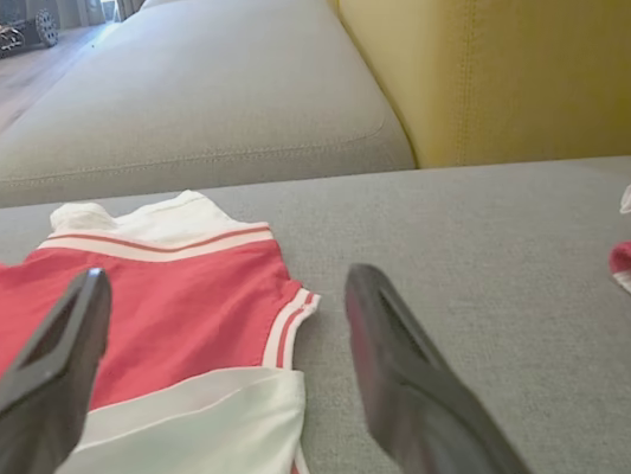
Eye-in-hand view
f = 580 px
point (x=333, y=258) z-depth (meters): 0.36
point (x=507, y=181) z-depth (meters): 0.46
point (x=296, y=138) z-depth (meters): 0.67
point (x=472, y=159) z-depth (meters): 0.64
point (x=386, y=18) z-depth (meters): 0.84
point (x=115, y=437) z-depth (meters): 0.22
